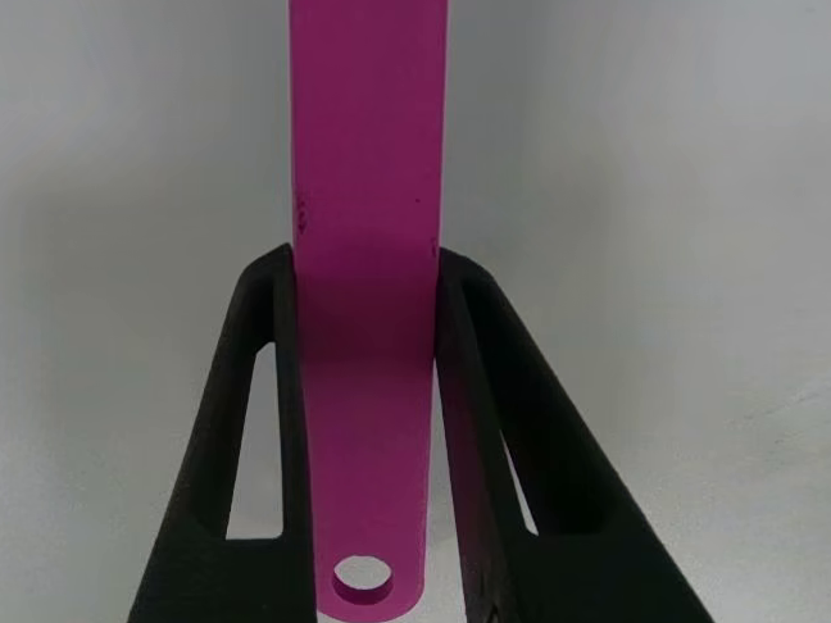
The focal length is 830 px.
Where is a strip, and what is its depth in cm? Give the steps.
Position in the image: (368, 110)
Endpoints: (294, 239), (437, 239)
Span in the image = 437 - 294 = 143 px
Real span ~ 2.0 cm
Distance = focal length * real span / span in the image = 830 * 2.0 / 143 = 11.6 cm
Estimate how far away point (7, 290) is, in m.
0.146
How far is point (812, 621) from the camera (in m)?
0.156
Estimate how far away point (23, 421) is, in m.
0.149
